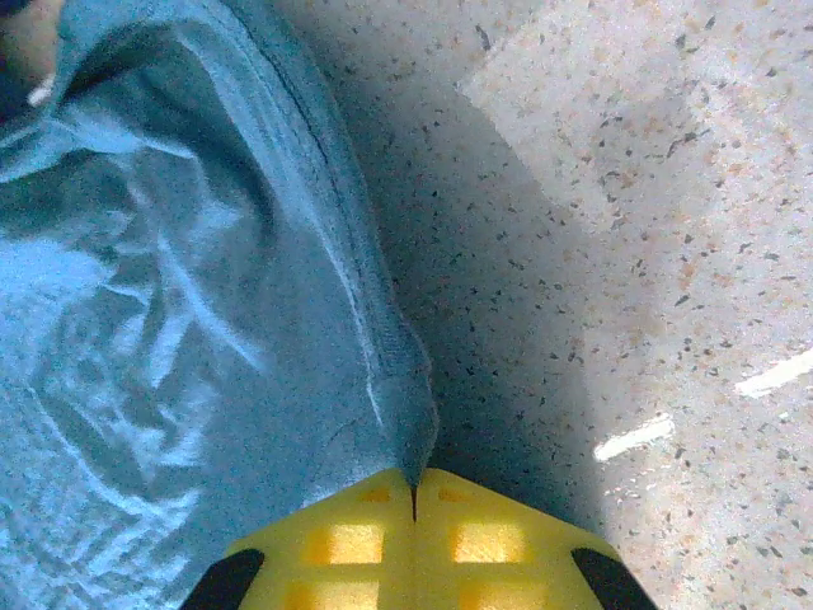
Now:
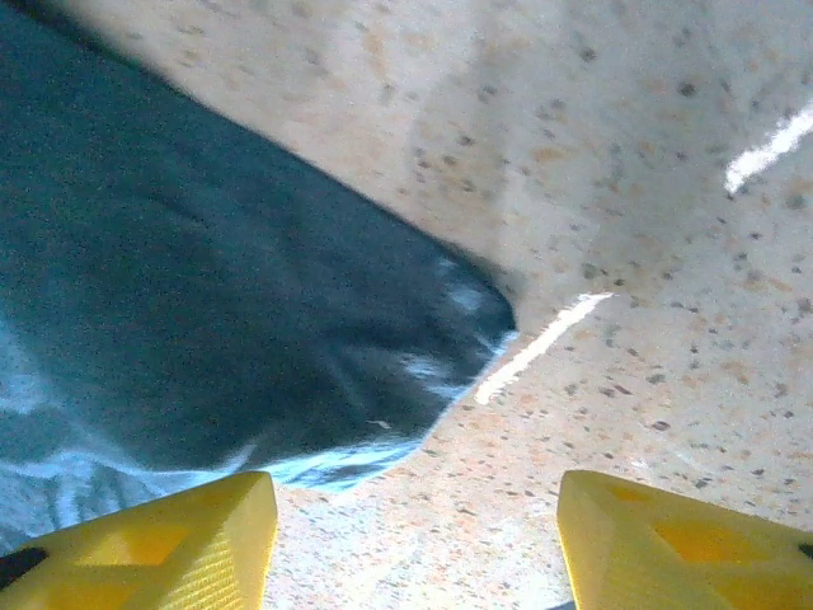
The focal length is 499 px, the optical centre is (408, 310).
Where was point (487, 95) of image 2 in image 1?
[754, 323]
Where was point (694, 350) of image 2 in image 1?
out of view
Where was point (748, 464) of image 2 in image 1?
out of view
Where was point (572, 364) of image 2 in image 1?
[741, 519]
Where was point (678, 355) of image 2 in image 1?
out of view
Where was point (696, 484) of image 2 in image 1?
out of view
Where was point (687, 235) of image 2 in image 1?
out of view
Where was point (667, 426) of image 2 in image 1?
[808, 594]
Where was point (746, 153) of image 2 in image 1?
out of view
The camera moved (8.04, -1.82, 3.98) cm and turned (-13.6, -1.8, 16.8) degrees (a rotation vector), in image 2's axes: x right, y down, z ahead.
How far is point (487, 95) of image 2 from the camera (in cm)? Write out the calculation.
In image 1: (754, 323)
Lens distortion: small
With the camera's turn undone = (754, 323) rotated by (13.6, 1.8, -16.8) degrees = (765, 92)
Disparity in x = 765 − 487 = 278 px
Pixels from centre = 765 − 408 = 357 px
Depth = (focal length × move right − pixels from centre × move ahead) / disparity = (499 × 8.04 − 357 × 3.98) / 278 = (4011.96 − 1420.86) / 278 = 2591.1 / 278 = 9.3 cm
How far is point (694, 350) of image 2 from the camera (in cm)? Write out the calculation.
In image 1: out of view, so can't triangulate
Depth by eye ≈ 10.8 cm
